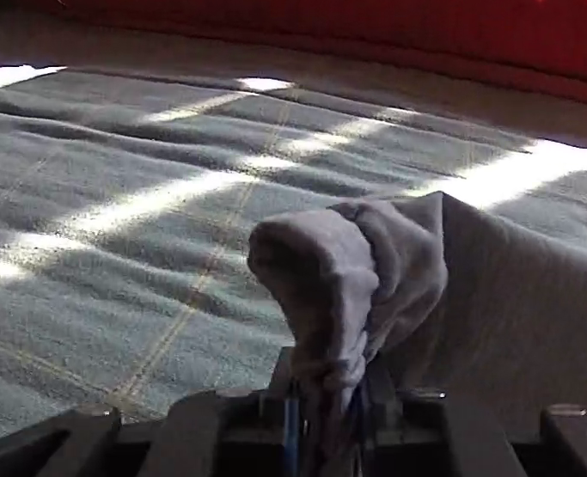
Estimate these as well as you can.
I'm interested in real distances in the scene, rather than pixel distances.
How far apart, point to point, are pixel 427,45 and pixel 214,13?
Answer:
approx 23 cm
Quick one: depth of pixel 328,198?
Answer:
Its depth is about 44 cm.
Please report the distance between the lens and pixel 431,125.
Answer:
The depth is 53 cm.
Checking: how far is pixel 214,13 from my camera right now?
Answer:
About 65 cm from the camera.
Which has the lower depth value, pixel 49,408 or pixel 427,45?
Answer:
Pixel 49,408.
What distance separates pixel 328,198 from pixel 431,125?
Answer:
The distance is about 15 cm.
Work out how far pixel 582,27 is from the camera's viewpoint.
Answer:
That's 58 cm.
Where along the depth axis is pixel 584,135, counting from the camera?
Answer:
It's roughly 54 cm from the lens.
